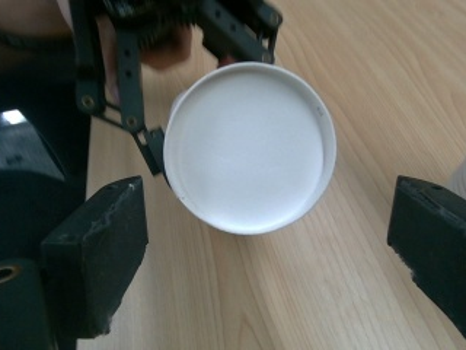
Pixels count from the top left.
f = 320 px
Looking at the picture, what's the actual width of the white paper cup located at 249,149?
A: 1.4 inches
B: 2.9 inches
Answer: B
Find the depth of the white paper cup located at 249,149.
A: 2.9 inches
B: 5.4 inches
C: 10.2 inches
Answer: B
